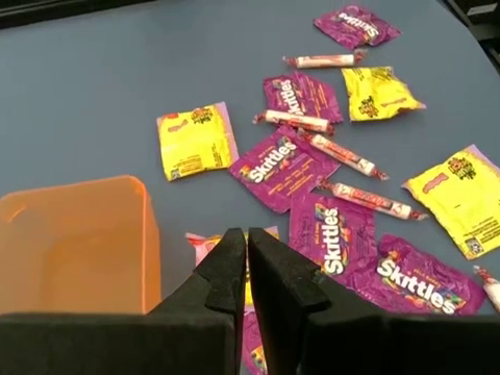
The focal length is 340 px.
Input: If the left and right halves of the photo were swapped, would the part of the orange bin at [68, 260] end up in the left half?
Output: no
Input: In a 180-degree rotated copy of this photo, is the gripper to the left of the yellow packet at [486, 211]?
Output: no
